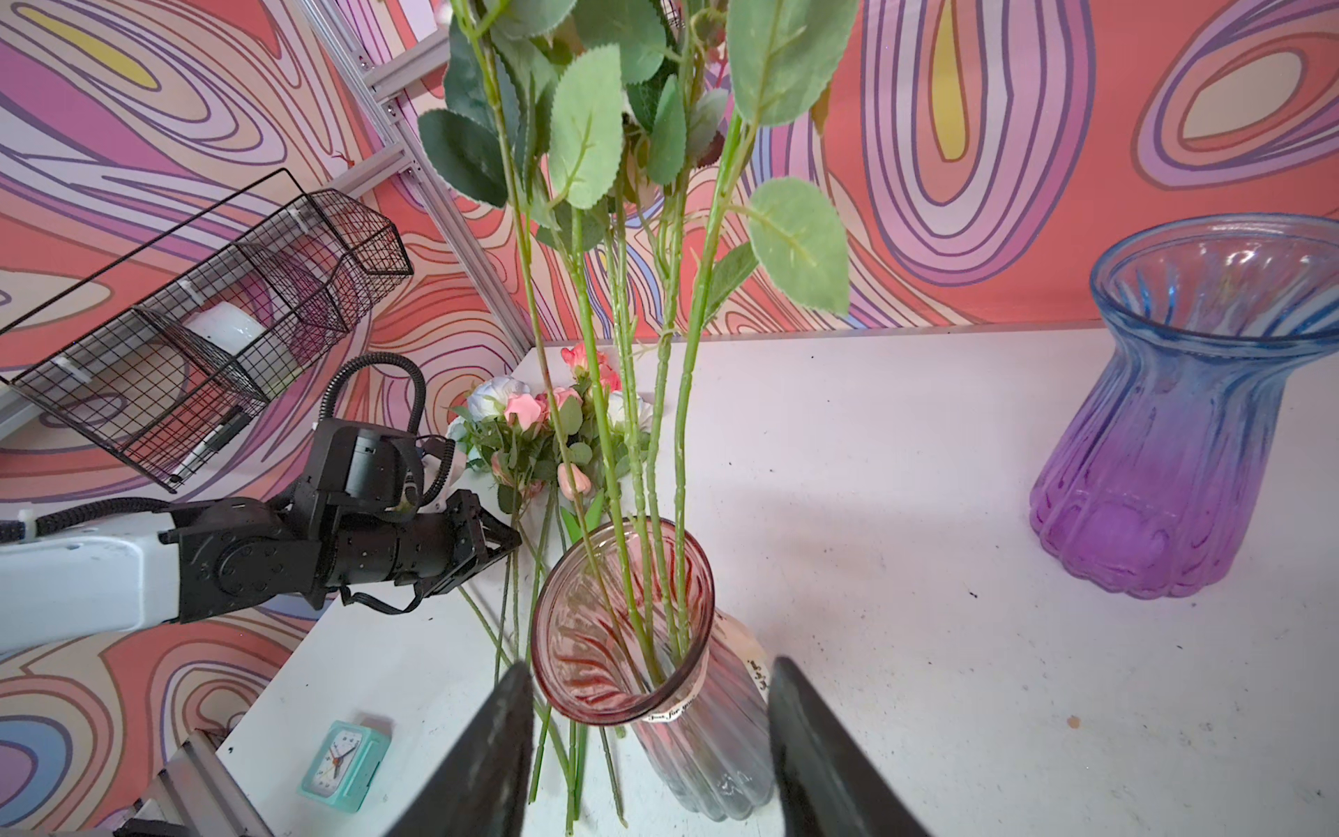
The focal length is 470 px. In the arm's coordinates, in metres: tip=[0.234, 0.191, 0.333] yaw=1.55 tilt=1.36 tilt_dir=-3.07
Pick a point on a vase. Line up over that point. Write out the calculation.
Vase: pixel (1197, 373)
Where the gripper would land: below the picture
Offset right in the picture ≈ 0.240 m
Offset up in the picture ≈ 0.143 m
Picture right, in the arm's axes = (cos(yaw), sin(yaw)) = (cos(1.55), sin(1.55)) = (0.021, 1.000)
Picture up, in the arm's axes = (-sin(yaw), cos(yaw)) = (-1.000, 0.021)
Move = offset right × picture right + offset up × picture up = 0.240 × (0.021, 1.000) + 0.143 × (-1.000, 0.021) = (-0.138, 0.243) m
Goal = tip + move = (0.234, 0.191) + (-0.138, 0.243) = (0.096, 0.434) m
Length of the move = √((-0.138)² + 0.243²) = 0.279 m
Lined up to begin with (within 0.02 m)? 0.279 ≥ 0.02, so no
